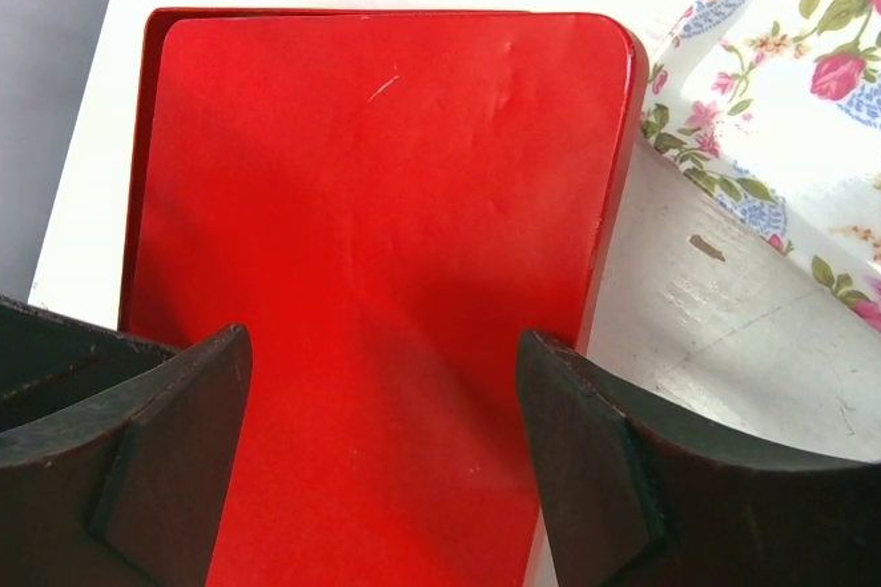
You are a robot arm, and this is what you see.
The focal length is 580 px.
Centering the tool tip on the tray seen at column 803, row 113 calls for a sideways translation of 0.13 m right.
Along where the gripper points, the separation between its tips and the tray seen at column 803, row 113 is 0.06 m.
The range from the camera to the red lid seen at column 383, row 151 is 0.17 m.
